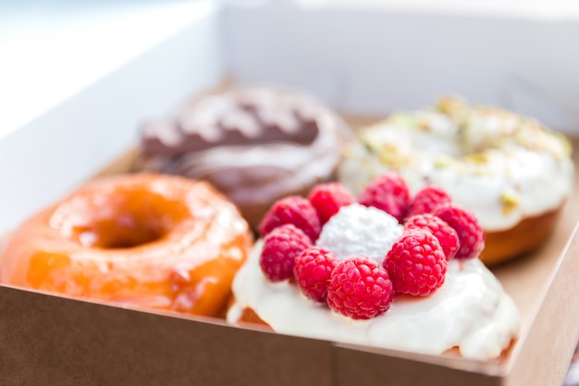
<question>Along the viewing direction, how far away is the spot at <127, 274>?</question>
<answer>46.6 centimeters from the camera.</answer>
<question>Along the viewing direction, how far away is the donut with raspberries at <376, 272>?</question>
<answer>40.2 centimeters from the camera.</answer>
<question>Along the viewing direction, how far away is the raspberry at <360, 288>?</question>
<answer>40.1 centimeters from the camera.</answer>
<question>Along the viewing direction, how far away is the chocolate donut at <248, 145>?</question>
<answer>58.1 centimeters from the camera.</answer>
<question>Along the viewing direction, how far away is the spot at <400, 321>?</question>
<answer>41.4 centimeters from the camera.</answer>
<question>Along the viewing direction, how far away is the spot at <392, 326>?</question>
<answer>41.4 centimeters from the camera.</answer>
